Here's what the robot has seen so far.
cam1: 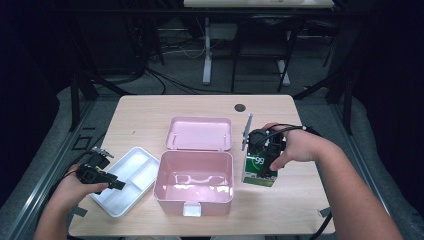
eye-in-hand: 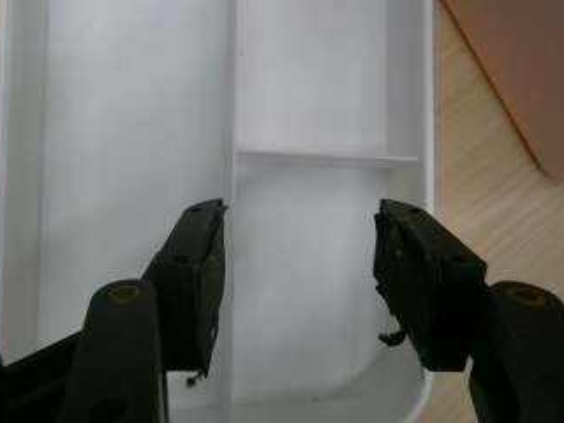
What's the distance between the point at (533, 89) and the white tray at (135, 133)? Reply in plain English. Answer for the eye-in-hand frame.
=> Measured point to point, the point at (533, 89) and the white tray at (135, 133) are 0.175 meters apart.
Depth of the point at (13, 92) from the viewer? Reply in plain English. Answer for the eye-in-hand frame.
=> The camera is separated from the point at (13, 92) by 0.124 meters.
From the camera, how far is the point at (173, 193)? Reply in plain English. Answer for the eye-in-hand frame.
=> In camera coordinates, the point at (173, 193) has a depth of 0.158 meters.
